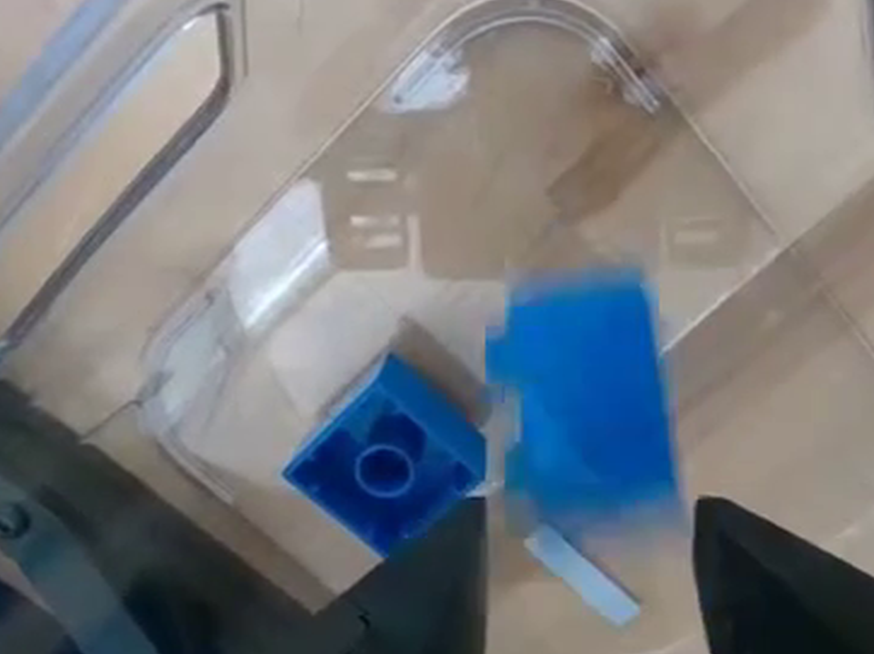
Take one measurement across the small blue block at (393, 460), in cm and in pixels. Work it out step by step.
Actual span ≈ 3.7 cm
Opposite edges: (338, 519), (447, 403)
Span in pixels = sqrt((447 - 338)^2 + (519 - 403)^2) = 159 px
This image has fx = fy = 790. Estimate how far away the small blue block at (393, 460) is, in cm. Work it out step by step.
Depth = focal length * actual span / span in pixels = 790 * 3.7 / 159 = 18.4 cm
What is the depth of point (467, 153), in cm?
16.7
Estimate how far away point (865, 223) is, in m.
0.171
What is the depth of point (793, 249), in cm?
17.3
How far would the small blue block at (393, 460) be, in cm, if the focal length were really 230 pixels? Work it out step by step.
Depth = focal length * actual span / span in pixels = 230 * 3.7 / 159 = 5.4 cm
